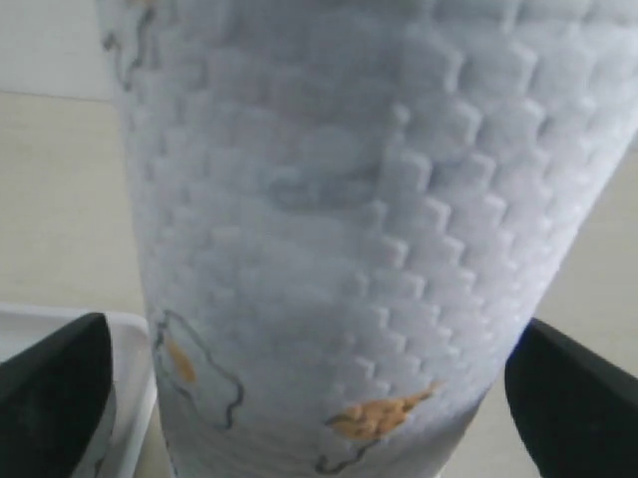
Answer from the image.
Input: Compute the lateral displacement of the tray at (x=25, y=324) from the center of the fingertips. (in inches)
Output: Left: 6.4 inches.
